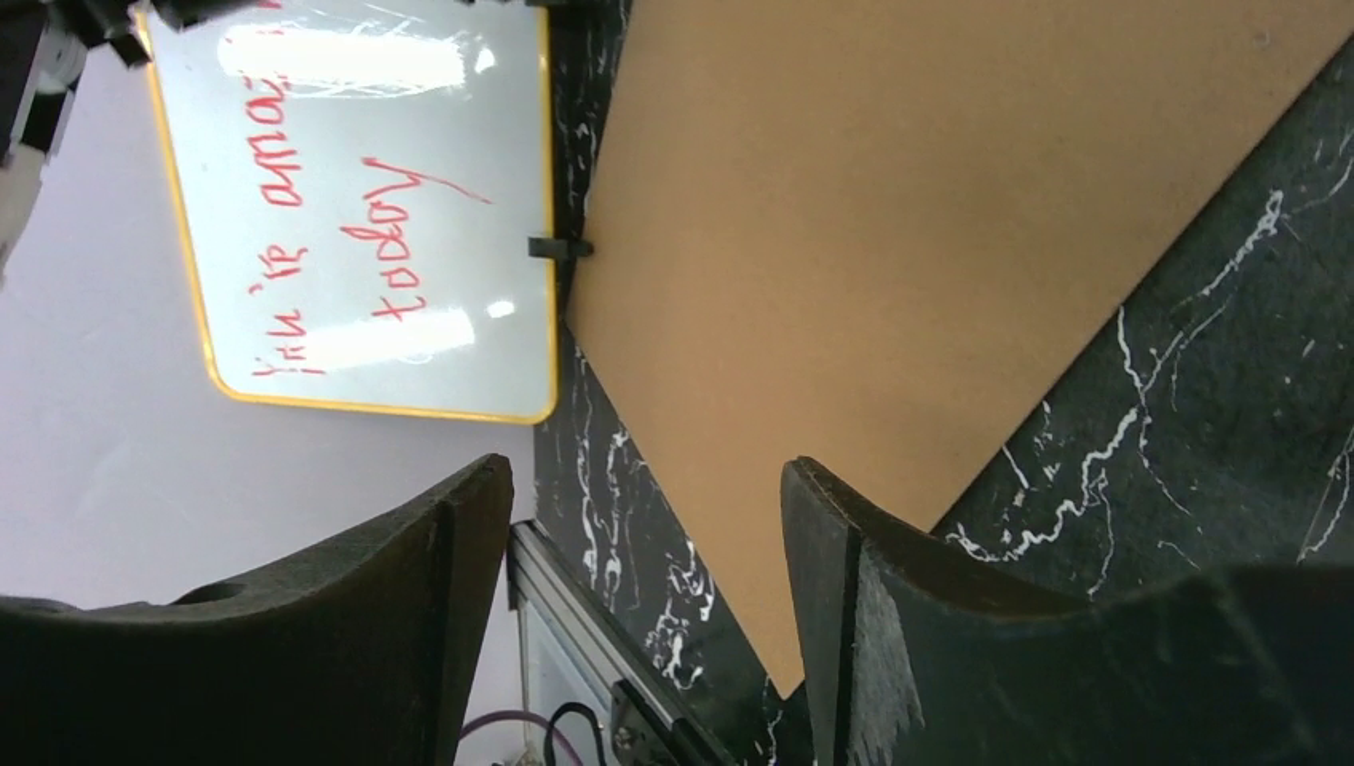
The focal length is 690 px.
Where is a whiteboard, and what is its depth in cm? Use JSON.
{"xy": [355, 112], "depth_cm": 44.4}
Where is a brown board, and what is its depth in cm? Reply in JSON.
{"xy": [904, 174], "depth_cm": 24.4}
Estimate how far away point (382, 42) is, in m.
0.428
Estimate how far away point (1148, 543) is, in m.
0.191
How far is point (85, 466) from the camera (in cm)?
49.4
